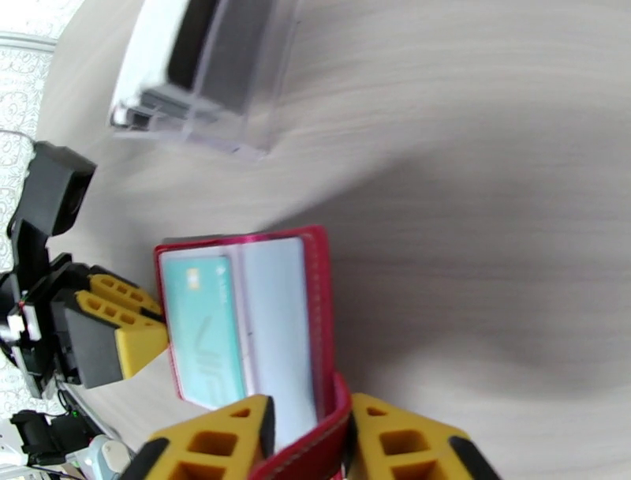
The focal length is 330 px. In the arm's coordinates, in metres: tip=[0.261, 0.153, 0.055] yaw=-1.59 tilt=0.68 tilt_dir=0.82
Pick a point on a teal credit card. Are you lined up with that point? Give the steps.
Teal credit card: pixel (198, 292)
Going straight down, the gripper lands at: (377, 358)
Offset right in the image ~ -0.091 m
Offset up in the image ~ 0.022 m
Image right, in the arm's axes = (cos(yaw), sin(yaw)) = (cos(-1.59), sin(-1.59)) = (-0.019, -1.000)
Image up, in the arm's axes = (-sin(yaw), cos(yaw)) = (1.000, -0.019)
Move = offset right * image right + offset up * image up = -0.091 * (-0.019, -1.000) + 0.022 * (1.000, -0.019) = (0.024, 0.091) m
Target = tip + move = (0.261, 0.153) + (0.024, 0.091) = (0.285, 0.244) m
Length of the move = sqrt(0.024**2 + 0.091**2) = 0.094 m
Lined up (within 0.02 m)? 0.094 >= 0.02, so no
